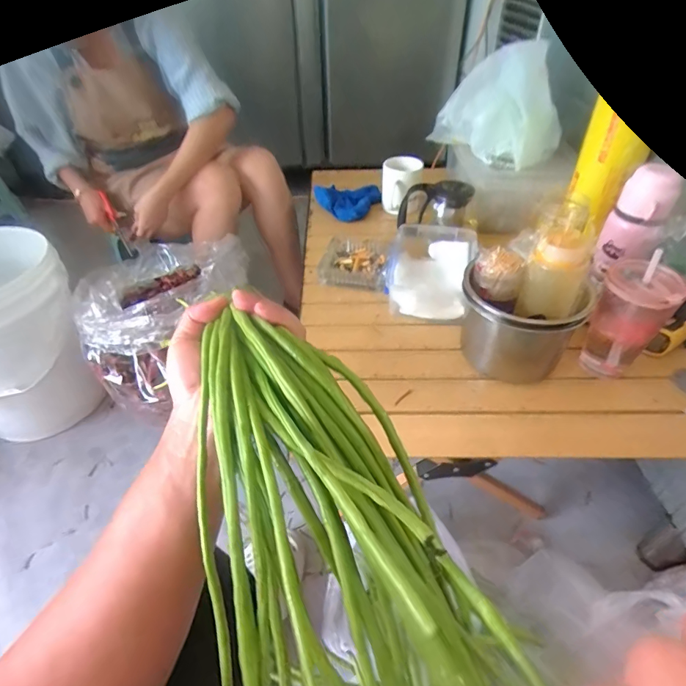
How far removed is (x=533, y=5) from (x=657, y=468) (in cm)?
128.8

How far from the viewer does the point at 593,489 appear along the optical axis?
88.5 centimetres

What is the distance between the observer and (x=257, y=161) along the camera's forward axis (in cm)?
93.6

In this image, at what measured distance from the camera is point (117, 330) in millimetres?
730

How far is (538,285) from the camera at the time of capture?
56.1 centimetres

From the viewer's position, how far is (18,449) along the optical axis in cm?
101.7

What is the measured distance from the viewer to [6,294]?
2.595 feet

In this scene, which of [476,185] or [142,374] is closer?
[142,374]

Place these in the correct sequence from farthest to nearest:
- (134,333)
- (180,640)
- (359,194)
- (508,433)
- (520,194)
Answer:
(359,194) → (520,194) → (134,333) → (508,433) → (180,640)

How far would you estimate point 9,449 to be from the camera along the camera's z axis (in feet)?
3.359

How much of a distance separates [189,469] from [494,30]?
1.538m

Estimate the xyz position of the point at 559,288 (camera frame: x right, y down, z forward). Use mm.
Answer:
(276, -69, 560)

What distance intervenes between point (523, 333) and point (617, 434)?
17.3 centimetres

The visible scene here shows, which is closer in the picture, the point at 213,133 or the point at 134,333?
the point at 134,333

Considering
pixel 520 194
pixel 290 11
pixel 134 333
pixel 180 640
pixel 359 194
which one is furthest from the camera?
pixel 290 11

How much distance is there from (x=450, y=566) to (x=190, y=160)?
90.2cm

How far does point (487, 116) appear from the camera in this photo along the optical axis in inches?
33.07

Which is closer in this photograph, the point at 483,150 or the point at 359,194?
the point at 483,150

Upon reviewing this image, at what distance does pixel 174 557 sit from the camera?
10.44 inches

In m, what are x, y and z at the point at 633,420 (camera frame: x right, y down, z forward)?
(0.368, 0.099, 0.557)

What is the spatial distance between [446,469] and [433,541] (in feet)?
1.924

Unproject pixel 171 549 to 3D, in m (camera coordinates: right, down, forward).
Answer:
(-0.103, 0.125, 0.265)

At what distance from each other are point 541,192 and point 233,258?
0.626 m
